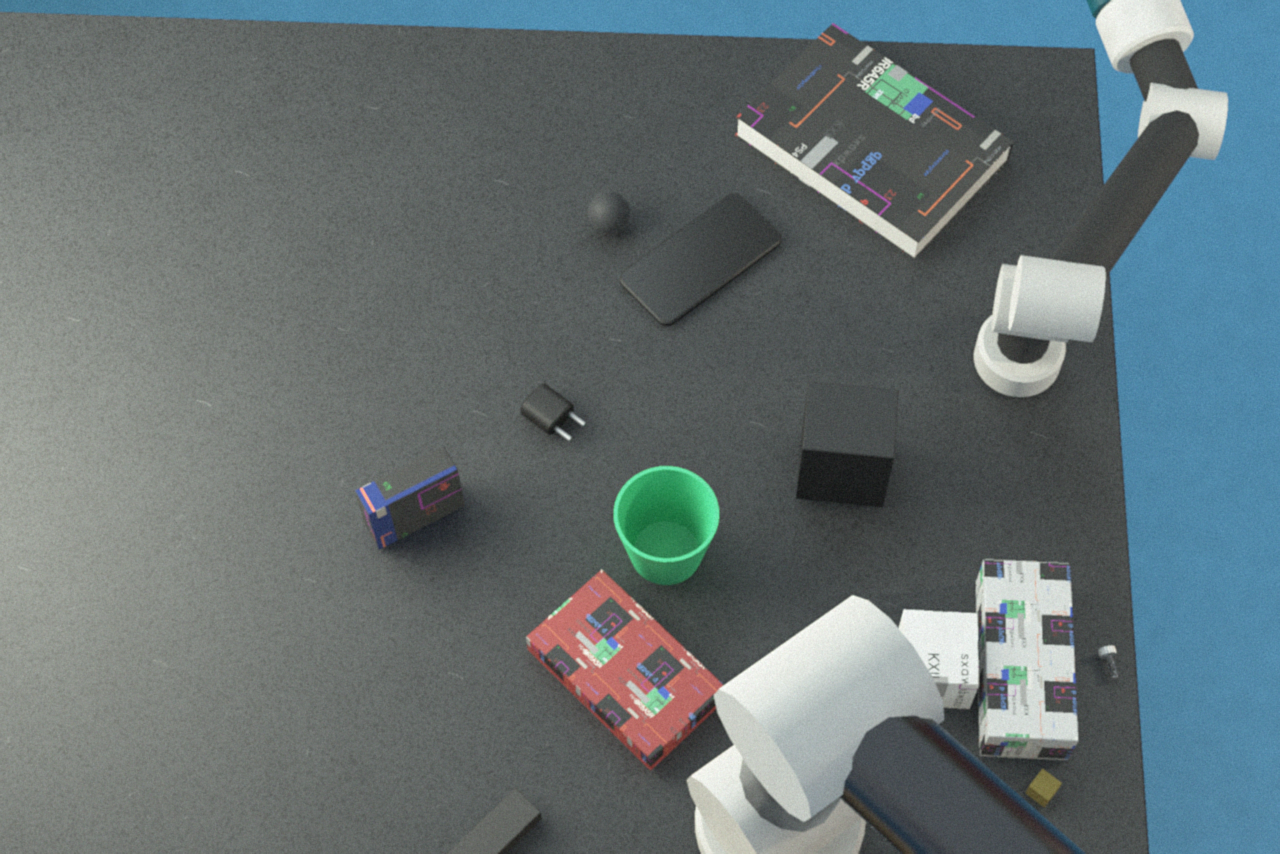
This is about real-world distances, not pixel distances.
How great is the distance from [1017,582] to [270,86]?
0.872 m

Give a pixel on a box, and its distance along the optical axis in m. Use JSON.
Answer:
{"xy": [625, 669], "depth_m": 1.693}

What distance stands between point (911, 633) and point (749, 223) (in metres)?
0.449

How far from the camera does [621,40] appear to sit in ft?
6.658

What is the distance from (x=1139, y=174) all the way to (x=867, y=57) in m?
0.380

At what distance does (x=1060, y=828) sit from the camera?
5.442 feet

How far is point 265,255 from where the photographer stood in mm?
1917

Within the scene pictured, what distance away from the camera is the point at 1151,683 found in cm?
243.1

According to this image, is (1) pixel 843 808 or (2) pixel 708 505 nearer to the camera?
(1) pixel 843 808

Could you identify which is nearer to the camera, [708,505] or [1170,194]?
[708,505]

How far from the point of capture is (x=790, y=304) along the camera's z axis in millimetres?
1888

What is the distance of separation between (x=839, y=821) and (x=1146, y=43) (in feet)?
2.406

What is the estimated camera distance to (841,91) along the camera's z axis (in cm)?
196.2

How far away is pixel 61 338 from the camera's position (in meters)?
1.877

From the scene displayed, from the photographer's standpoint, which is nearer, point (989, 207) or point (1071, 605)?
point (1071, 605)

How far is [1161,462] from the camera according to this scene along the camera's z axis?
2565mm

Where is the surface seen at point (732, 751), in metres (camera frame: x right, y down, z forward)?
(0.071, 0.247, 1.565)

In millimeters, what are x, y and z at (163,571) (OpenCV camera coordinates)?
(-411, 125, 1769)
